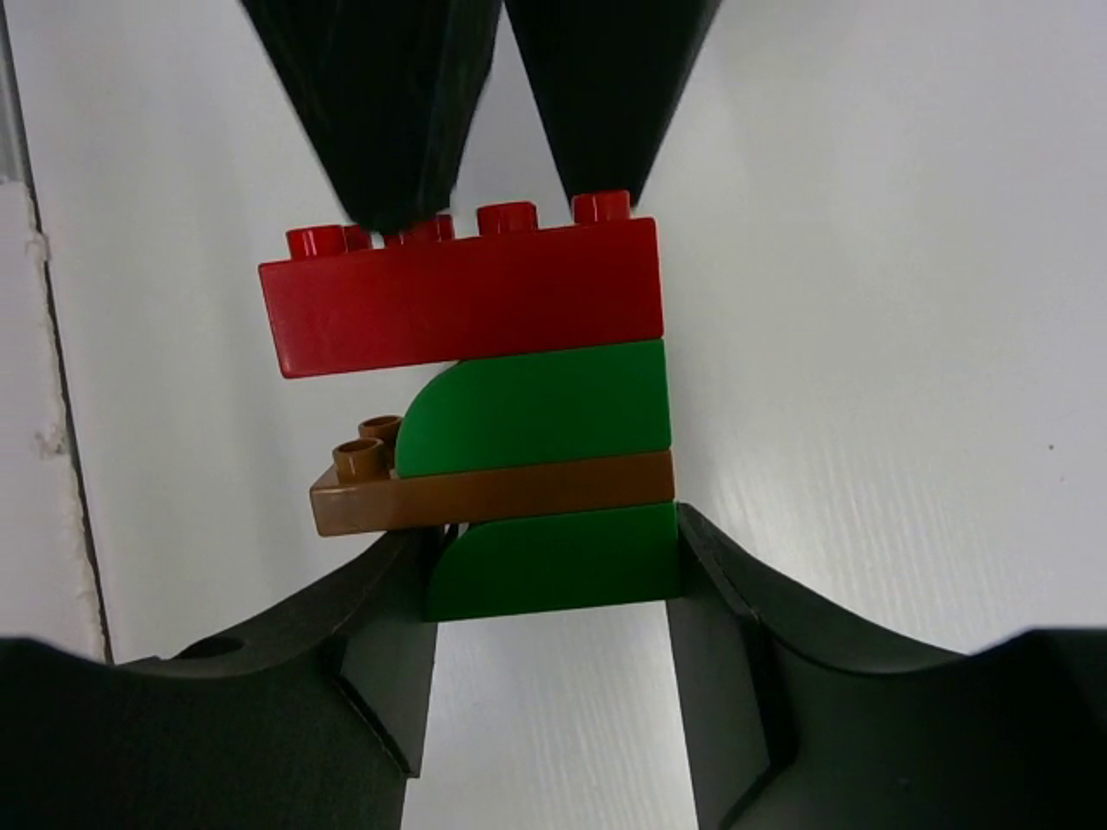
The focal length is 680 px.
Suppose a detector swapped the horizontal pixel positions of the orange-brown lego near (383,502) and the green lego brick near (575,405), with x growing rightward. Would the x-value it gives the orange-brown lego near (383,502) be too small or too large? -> too large
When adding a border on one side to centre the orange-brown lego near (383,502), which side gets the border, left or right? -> left
